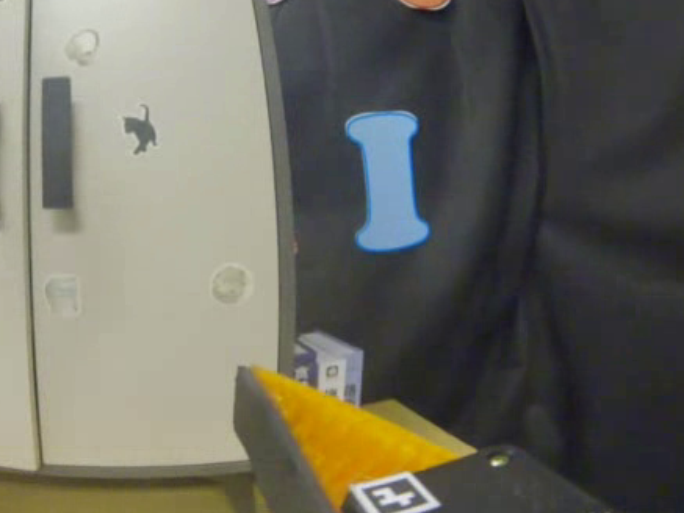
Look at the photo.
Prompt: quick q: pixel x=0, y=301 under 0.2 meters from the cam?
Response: nope

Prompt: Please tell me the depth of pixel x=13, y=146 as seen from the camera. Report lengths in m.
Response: around 0.403 meters

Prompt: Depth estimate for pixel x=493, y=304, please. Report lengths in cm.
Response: around 121.2 centimeters

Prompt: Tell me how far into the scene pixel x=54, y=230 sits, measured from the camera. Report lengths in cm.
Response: around 43.8 centimeters

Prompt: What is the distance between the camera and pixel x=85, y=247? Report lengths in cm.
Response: around 45.1 centimeters

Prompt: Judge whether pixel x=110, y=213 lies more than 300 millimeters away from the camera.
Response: yep

